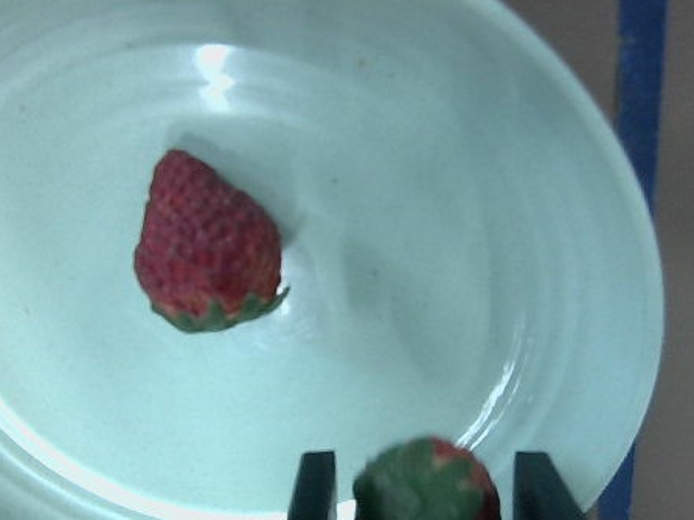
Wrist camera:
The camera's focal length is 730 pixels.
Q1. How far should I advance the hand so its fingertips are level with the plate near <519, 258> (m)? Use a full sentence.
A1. Projected onto the approach axis, the distance from the fingertips to the plate near <519, 258> comes to 0.021 meters.

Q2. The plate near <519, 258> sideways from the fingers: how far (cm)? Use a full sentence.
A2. Lining my fingers up with the plate near <519, 258> takes a sideways move of 2.1 centimeters to the right.

